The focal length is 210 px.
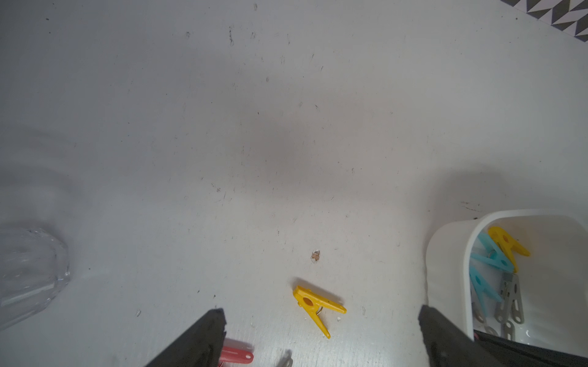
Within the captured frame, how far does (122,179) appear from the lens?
7.47 inches

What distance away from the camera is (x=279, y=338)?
20.2 centimetres

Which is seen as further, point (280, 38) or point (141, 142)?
point (280, 38)

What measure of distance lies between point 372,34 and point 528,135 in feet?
0.861

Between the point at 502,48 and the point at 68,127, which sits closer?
the point at 68,127

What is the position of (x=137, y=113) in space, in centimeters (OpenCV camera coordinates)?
(-15.8, -6.7, 19.8)

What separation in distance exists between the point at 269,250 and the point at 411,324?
176 millimetres

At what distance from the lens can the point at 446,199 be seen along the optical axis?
0.830ft

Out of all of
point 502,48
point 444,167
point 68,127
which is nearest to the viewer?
point 68,127

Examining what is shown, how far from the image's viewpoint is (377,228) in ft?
0.760

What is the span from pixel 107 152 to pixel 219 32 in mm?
159

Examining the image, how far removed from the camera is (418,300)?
0.761ft

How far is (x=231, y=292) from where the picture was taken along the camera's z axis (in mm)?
198

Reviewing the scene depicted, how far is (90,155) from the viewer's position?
18.7 centimetres

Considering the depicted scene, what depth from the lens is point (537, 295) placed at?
0.802 feet

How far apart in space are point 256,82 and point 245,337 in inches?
9.58

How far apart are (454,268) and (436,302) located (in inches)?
1.76

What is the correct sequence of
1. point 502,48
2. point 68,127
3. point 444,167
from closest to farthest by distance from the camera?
point 68,127
point 444,167
point 502,48

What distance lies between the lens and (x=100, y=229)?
0.183 metres

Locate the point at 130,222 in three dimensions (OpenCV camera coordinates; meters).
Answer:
(-0.156, 0.030, 0.188)

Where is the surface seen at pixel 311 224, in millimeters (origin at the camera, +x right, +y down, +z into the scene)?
(11, 37, 219)

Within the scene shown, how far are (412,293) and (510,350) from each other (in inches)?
3.16

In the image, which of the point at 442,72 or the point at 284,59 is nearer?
the point at 284,59
